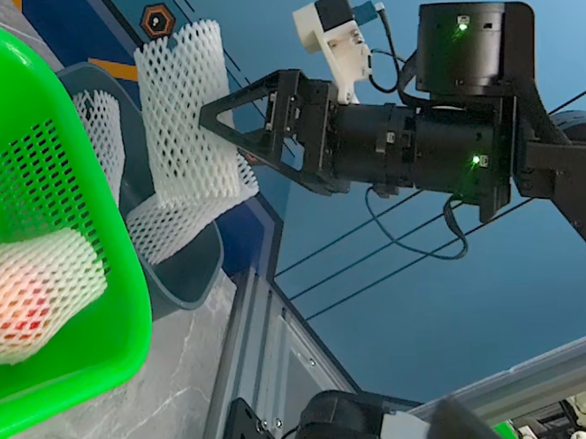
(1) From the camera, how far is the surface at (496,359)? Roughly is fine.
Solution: 35 inches
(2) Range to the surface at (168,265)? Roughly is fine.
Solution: 24 inches
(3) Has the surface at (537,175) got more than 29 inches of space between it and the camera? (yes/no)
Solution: no
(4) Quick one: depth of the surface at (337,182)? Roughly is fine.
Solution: 19 inches
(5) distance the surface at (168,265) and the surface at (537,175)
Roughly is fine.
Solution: 14 inches
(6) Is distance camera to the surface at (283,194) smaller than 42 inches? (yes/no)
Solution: yes
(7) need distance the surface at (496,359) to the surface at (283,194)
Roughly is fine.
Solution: 13 inches
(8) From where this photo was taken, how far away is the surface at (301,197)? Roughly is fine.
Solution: 31 inches
